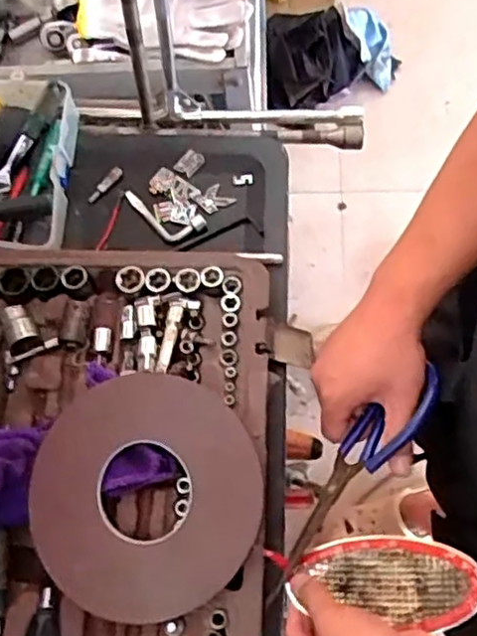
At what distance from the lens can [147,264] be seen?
63.0 centimetres

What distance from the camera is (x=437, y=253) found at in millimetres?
488

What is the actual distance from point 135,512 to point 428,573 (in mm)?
239

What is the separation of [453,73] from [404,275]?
4.488 ft

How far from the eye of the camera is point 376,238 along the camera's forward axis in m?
1.459

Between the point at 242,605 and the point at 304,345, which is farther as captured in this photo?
the point at 304,345

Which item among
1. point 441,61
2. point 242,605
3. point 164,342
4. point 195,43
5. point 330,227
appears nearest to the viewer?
point 242,605

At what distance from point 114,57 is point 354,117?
0.992 ft

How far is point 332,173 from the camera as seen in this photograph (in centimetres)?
152.3

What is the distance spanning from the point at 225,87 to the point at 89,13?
7.59 inches

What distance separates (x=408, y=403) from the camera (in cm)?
51.7

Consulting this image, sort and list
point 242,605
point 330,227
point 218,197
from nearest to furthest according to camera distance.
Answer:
point 242,605 → point 218,197 → point 330,227

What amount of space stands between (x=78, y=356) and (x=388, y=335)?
11.18 inches

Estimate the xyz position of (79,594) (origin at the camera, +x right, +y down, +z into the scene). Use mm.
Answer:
(-122, 214, 518)

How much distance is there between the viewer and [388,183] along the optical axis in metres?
1.521

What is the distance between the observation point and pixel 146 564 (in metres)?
0.518

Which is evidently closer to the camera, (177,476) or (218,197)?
(177,476)

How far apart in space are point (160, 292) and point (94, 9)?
42.9cm

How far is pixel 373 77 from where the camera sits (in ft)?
5.215

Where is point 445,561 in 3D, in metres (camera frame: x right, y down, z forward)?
(0.151, 0.177, 0.481)

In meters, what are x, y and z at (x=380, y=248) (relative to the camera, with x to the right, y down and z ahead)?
(0.319, -0.156, 1.466)

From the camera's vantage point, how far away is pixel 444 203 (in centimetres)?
48.3

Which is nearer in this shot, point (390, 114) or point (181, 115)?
point (181, 115)
